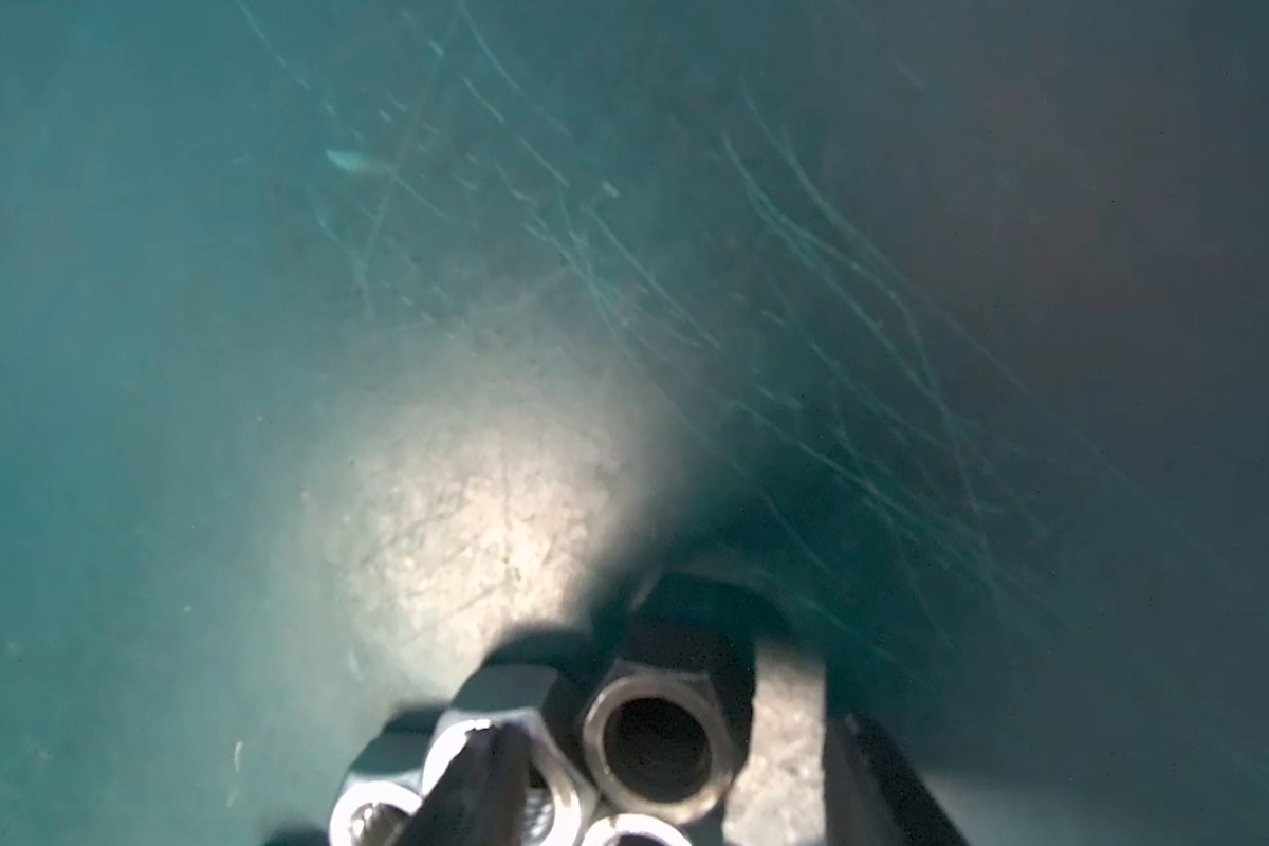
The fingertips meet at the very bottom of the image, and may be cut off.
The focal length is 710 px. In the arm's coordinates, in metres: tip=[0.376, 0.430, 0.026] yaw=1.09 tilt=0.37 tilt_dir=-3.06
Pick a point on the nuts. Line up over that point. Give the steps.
Nuts: pixel (654, 750)
Where the gripper would land: (657, 796)
Gap right in the image ≈ -0.001 m
Gap up in the image ≈ 0.005 m
Image right, in the arm's axes = (cos(yaw), sin(yaw)) = (cos(1.09), sin(1.09)) = (0.462, 0.887)
Image up, in the arm's axes = (-sin(yaw), cos(yaw)) = (-0.887, 0.462)
Move = gap right × image right + gap up × image up = -0.001 × (0.462, 0.887) + 0.005 × (-0.887, 0.462) = (-0.005, 0.001) m
New position = tip + move = (0.376, 0.430) + (-0.005, 0.001) = (0.371, 0.431) m
Length of the move = √((-0.005)² + 0.001²) = 0.005 m
Lined up already (within 0.02 m)? 0.005 < 0.02, so yes
